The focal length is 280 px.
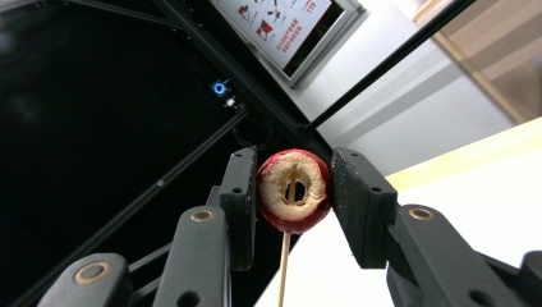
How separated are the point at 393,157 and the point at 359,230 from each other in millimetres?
1752

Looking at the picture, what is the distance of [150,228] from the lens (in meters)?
1.212

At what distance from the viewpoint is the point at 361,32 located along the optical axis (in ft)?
4.485

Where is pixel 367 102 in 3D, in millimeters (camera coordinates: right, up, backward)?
(556, 288, -1591)

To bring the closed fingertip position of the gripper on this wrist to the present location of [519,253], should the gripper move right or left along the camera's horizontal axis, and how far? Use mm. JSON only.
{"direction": "right", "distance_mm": 185}

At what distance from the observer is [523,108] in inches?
51.70

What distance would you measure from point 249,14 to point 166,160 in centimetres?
98.3

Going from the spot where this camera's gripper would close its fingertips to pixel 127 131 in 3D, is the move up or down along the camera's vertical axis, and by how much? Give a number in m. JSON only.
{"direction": "up", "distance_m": 0.110}

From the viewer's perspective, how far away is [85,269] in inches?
2.10

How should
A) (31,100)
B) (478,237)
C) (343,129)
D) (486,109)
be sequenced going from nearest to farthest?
1. (478,237)
2. (31,100)
3. (486,109)
4. (343,129)

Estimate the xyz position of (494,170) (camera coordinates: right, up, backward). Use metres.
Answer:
(0.247, -0.020, -0.305)

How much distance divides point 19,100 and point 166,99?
586mm

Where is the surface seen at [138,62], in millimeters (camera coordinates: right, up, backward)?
(-681, 471, -1429)

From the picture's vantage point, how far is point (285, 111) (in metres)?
1.591

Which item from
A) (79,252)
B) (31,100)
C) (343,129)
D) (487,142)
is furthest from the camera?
(343,129)

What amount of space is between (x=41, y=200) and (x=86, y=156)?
0.227m

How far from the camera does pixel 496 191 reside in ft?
0.917

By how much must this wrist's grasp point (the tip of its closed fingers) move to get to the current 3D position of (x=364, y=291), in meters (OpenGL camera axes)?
(0.100, -0.152, -0.205)

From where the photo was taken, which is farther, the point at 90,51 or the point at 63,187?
the point at 90,51

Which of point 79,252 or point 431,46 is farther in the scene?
point 431,46

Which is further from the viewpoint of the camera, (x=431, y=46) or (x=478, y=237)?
(x=431, y=46)

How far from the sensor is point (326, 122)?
183.1 centimetres

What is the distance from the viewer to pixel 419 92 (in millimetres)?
1396

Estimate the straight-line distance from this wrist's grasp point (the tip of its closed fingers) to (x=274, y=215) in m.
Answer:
0.026

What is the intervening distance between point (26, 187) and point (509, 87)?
213.8 centimetres

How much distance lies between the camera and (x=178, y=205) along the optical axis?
4.258ft

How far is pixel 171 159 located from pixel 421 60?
4.228 feet
